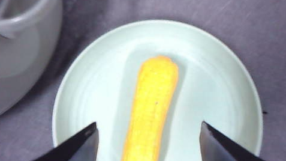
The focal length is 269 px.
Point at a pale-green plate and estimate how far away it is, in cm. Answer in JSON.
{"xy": [223, 84], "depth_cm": 27.9}
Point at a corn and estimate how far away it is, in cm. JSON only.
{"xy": [149, 123], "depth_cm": 24.2}
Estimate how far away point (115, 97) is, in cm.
28.4
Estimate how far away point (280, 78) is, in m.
0.29
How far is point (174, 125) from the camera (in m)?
0.28
